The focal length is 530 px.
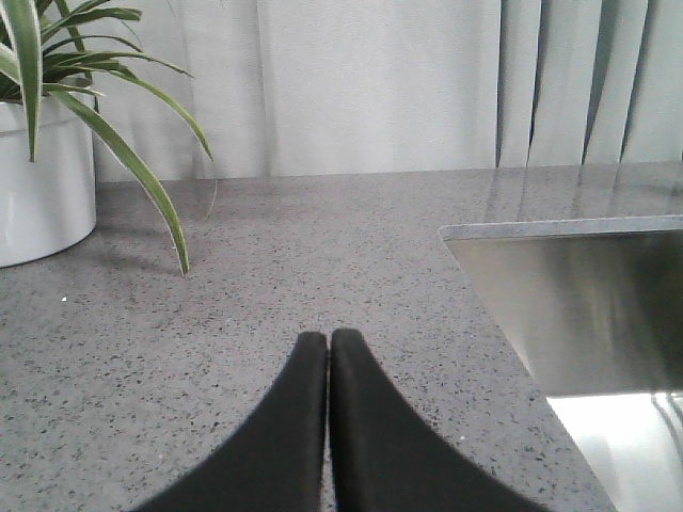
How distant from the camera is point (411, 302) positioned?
1.203 ft

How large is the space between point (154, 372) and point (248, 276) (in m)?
0.12

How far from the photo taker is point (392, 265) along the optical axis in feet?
1.38

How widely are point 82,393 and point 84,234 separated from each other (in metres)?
0.23

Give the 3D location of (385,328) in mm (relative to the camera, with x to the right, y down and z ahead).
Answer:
(37, 62, 339)

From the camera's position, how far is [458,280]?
397 millimetres

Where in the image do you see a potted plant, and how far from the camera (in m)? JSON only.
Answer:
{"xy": [44, 161], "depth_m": 0.428}

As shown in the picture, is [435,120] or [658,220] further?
[435,120]

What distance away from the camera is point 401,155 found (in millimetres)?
660

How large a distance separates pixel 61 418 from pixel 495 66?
0.56 m

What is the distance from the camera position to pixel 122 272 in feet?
1.38

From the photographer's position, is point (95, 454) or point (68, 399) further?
point (68, 399)

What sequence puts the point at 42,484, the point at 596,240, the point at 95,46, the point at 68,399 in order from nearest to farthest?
the point at 42,484
the point at 68,399
the point at 596,240
the point at 95,46

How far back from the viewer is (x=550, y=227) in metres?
0.51

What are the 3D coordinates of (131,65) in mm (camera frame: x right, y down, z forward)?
(-224, -191, 604)

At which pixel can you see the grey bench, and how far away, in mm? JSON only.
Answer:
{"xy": [267, 267], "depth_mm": 422}

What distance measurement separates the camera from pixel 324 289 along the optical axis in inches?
15.20

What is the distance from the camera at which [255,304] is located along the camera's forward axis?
0.37 meters

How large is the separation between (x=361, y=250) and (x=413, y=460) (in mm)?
380
